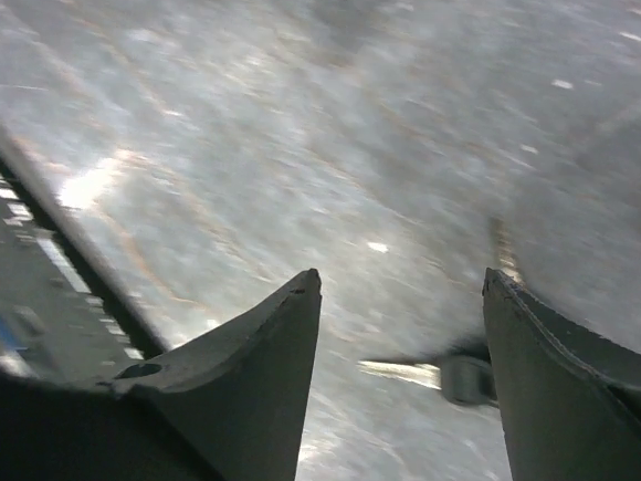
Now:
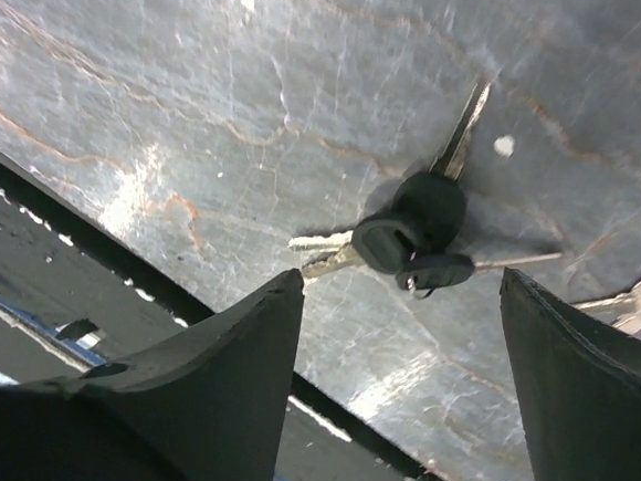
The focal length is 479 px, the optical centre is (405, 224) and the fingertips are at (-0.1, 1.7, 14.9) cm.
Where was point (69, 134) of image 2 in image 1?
[183, 281]
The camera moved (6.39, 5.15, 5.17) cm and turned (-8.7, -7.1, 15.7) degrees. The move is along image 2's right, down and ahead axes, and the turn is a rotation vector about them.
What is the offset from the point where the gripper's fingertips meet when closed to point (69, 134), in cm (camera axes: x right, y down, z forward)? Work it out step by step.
Same point in image 1: (183, 281)
Lens distortion: small
With the camera's turn undone = (183, 281) rotated by (8.7, 7.1, -15.7) degrees = (266, 255)
Parallax in x = 266 − 69 = 197 px
Pixels from centre = 266 − 405 = -139 px
Depth = (focal length × move right − pixels from centre × move ahead) ÷ parallax = (479 × 6.39 − (-139) × 5.17) ÷ 197 = (3060.81 − (-718.63)) ÷ 197 = 3779.44 ÷ 197 = 19.2 cm
Right of the camera ≈ -13.7 cm
Down from the camera ≈ -3.6 cm
From the fingertips = (right, down, depth) − fingertips = (-13.7, -3.6, 19.2) − (-0.1, 1.7, 14.9) = (-13.6, -5.3, 4.3) cm
Between the fingers? no
